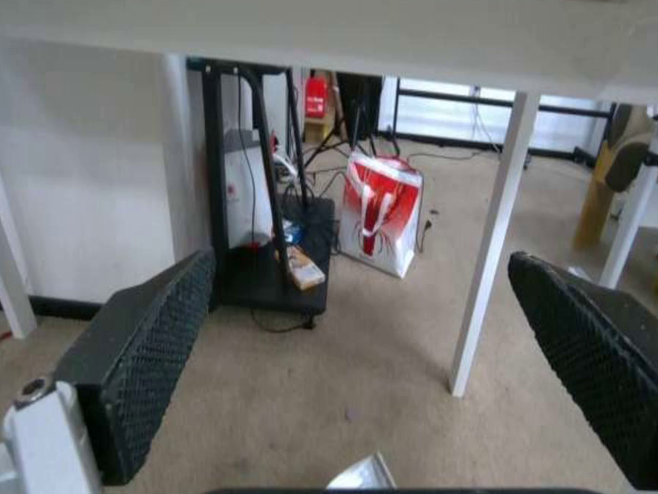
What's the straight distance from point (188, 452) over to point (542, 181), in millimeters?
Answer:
About 2451 mm apart.
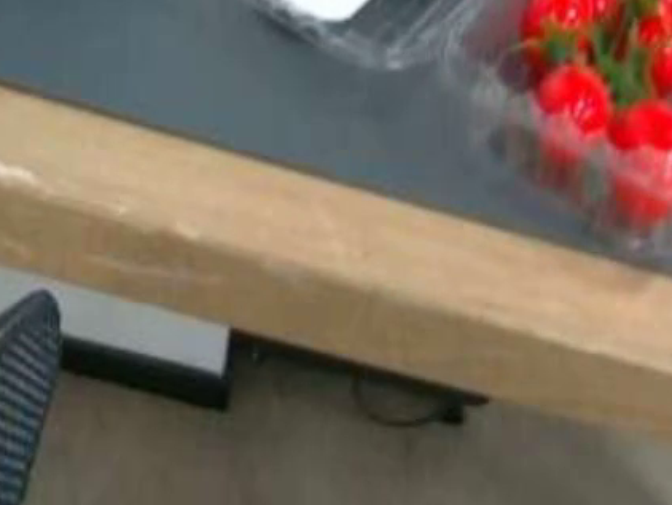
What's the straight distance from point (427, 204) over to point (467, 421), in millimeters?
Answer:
About 1046 mm apart.
